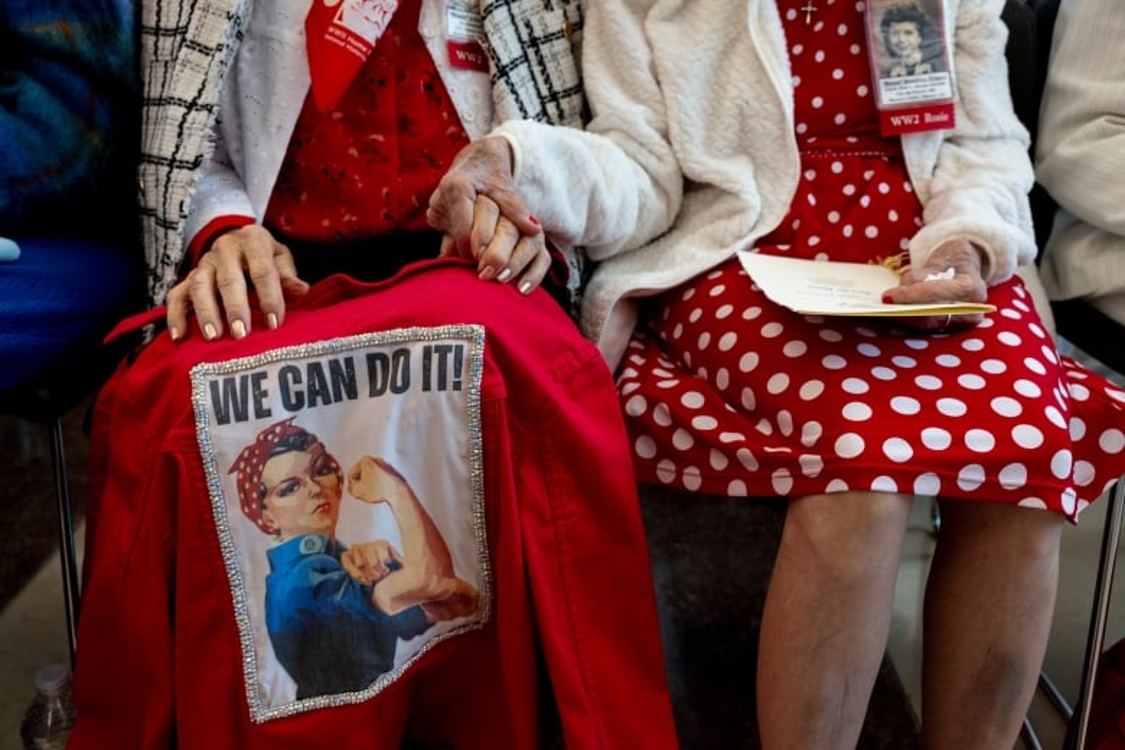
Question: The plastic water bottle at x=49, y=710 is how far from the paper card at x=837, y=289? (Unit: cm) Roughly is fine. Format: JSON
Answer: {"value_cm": 79}

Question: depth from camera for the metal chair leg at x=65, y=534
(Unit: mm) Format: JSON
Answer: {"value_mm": 1300}

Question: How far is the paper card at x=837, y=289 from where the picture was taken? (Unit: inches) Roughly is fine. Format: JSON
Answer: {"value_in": 47}

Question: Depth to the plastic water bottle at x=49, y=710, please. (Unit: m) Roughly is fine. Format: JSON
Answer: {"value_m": 1.31}

